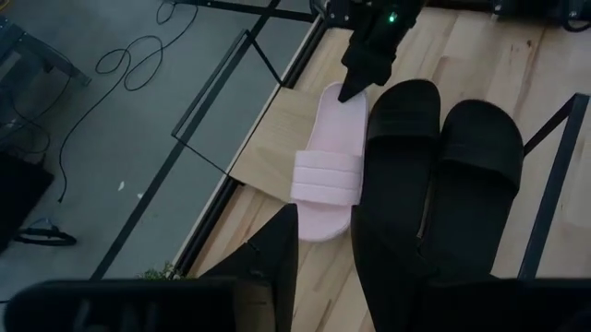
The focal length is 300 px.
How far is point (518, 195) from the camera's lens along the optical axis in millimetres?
428

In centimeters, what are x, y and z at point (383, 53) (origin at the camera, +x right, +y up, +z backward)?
(10.5, 14.0, -36.1)

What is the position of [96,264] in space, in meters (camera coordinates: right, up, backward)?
(-1.084, -0.515, -1.597)

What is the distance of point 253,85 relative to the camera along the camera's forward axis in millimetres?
1857

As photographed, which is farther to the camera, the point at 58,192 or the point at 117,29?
the point at 117,29

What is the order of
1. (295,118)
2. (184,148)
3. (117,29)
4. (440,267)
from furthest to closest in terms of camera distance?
(117,29) → (184,148) → (295,118) → (440,267)

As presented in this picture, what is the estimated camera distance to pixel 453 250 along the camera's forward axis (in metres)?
0.358

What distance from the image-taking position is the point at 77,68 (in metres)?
2.339

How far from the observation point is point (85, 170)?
75.05 inches

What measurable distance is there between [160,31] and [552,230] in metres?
2.729

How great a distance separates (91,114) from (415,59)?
2317mm

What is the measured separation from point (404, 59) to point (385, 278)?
1.933ft

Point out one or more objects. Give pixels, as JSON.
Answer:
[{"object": "slide", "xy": [338, 129]}]

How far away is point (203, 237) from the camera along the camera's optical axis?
1.752 ft

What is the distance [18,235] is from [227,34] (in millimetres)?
1776

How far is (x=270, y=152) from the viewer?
0.524 m

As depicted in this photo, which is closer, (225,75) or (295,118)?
(295,118)

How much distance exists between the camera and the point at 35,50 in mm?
2157
